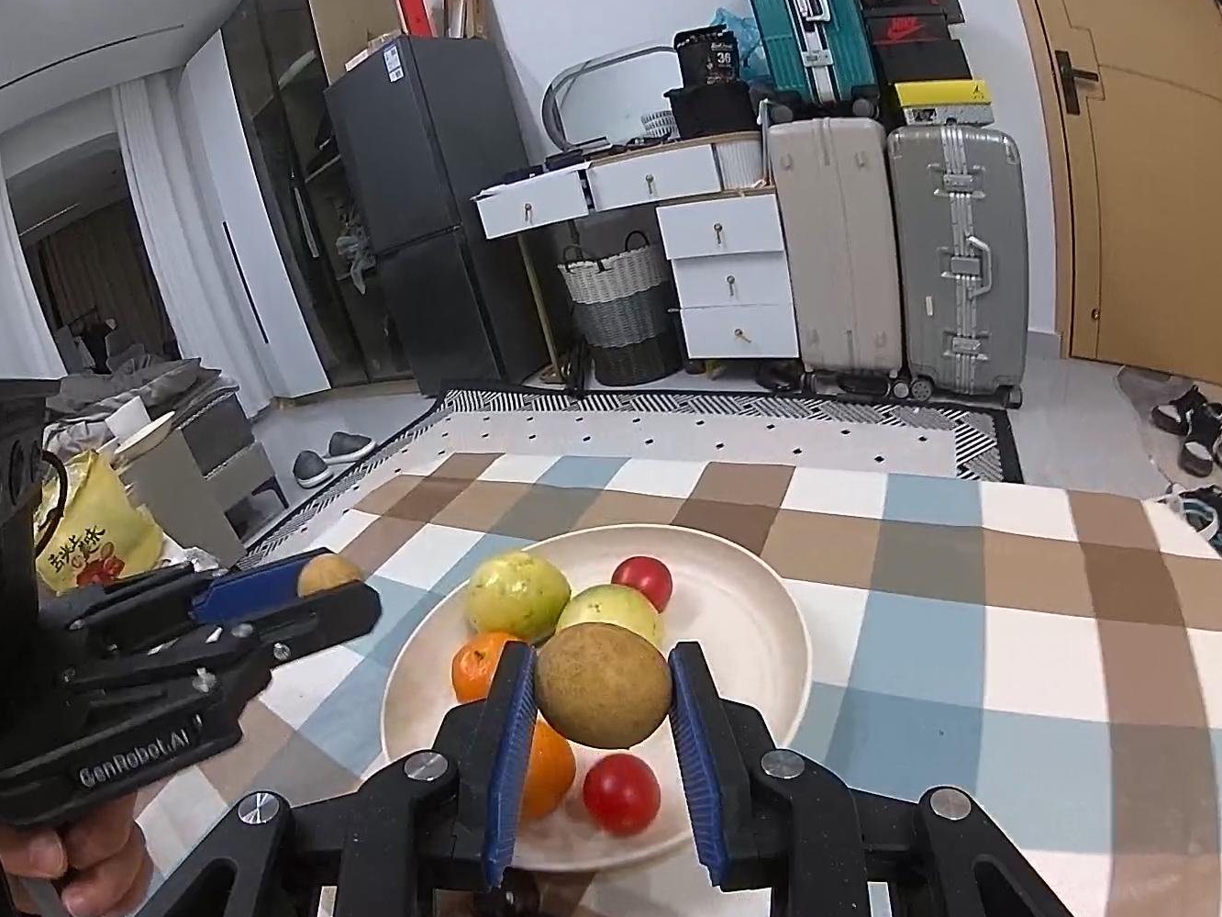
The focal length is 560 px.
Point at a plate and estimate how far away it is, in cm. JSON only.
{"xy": [734, 607], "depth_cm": 32.0}
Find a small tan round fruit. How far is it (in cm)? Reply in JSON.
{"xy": [601, 681], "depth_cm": 11.3}
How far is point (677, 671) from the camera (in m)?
0.11
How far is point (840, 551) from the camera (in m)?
0.35
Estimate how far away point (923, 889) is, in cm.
5.7
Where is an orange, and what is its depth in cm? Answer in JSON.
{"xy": [550, 764], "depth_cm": 23.2}
